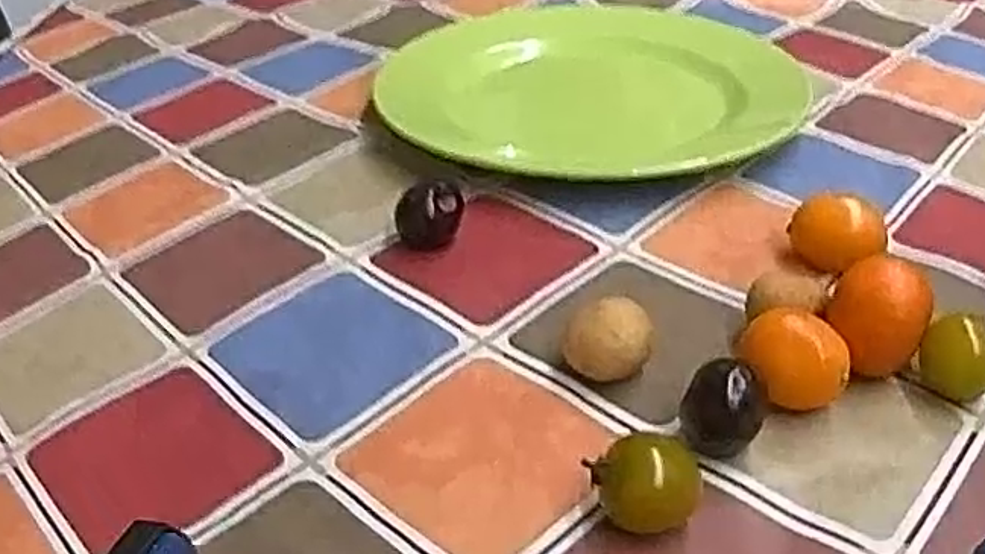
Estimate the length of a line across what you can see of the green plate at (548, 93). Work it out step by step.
Physical span ≈ 21.8 cm
Edge pixels: (374, 92), (811, 92)
Apparent span = 811 - 374 = 437 px
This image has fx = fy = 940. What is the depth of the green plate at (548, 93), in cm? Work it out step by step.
Distance from the camera = focal length * physical span / apparent span = 940 * 21.8 / 437 = 46.9 cm
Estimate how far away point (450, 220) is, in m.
0.360
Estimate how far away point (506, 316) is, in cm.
33.0
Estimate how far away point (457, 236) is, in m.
0.374
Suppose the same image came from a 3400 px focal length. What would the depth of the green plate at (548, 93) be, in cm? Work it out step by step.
Distance from the camera = focal length * physical span / apparent span = 3400 * 21.8 / 437 = 169.6 cm
